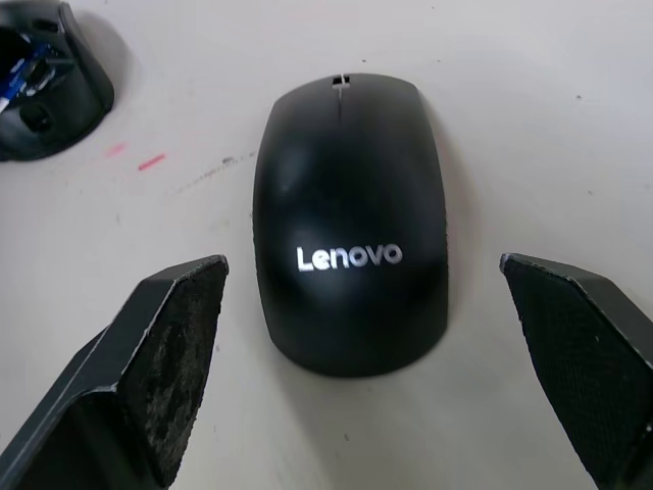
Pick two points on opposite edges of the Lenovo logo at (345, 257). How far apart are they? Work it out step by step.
Actual size ≈ 2.7 cm
Edges: (297, 259), (402, 256)
Size in the image = sqrt((402 - 297)^2 + (259 - 256)^2) = 105 px
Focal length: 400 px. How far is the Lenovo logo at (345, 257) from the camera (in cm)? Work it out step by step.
Distance = focal length * actual size / size in the image = 400 * 2.7 / 105 = 10.3 cm
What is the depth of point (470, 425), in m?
0.096
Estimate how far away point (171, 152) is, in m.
0.161
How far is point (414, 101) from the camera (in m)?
0.135
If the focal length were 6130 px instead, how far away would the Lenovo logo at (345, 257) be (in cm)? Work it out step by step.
Distance = focal length * actual size / size in the image = 6130 * 2.7 / 105 = 157.6 cm
